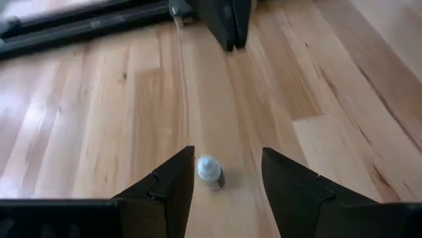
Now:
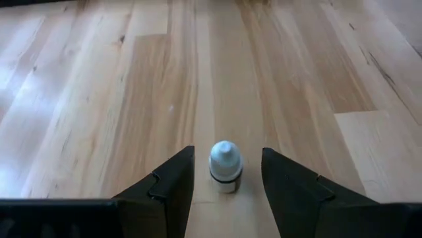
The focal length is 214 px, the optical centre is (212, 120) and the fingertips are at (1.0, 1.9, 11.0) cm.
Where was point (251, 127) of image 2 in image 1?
[230, 137]
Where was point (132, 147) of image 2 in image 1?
[145, 165]
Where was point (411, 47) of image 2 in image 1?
[350, 59]
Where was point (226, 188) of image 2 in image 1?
[213, 187]
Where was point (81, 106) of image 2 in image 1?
[102, 136]
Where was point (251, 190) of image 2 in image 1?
[234, 187]
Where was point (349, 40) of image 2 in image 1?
[304, 57]
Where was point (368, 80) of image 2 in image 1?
[318, 90]
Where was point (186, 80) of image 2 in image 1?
[179, 107]
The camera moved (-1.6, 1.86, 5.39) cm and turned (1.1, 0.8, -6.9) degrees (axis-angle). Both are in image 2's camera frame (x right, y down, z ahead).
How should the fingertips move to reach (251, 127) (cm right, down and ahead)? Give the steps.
Match in image 1: (230, 137)
Lens distortion: small
Without the rotation = (230, 137) rotated by (-1.1, -0.8, 6.9) degrees = (225, 143)
Parallax in x = 225 - 251 = -26 px
Pixels from centre = 225 - 212 = 13 px
Depth = (focal length · move right - pixels from centre · move ahead) / parallax = (214 · (-1.6) - 13 · 5.39) / (-26) = (-342.4 - 70.07) / (-26) = -412.47 / (-26) = 15.9 cm
Right of the camera = (x - centre x) · depth / focal length = (251 - 212) · 15.9 / 214 = 2.9 cm
Down from the camera = (y - centre y) · depth / focal length = (127 - 120) · 15.9 / 214 = 0.5 cm
From the fingertips = (right, down, depth) - fingertips = (2.9, 0.5, 15.9) - (1.0, 1.9, 11.0) = (1.9, -1.4, 4.9) cm
Between the fingers? no
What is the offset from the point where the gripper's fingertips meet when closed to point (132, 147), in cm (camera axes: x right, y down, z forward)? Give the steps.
Match in image 1: (145, 165)
Lens distortion: small, but the shift is too small to rely on once the turn is undone
Depth by eye ≈ 15.5 cm
Right of the camera = (x - centre x) · depth / focal length = (132 - 212) · 15.5 / 214 = -5.8 cm
Down from the camera = (y - centre y) · depth / focal length = (147 - 120) · 15.5 / 214 = 2.0 cm
From the fingertips = (right, down, depth) - fingertips = (-5.8, 2.0, 15.5) - (1.0, 1.9, 11.0) = (-6.8, 0.1, 4.5) cm
Between the fingers? no
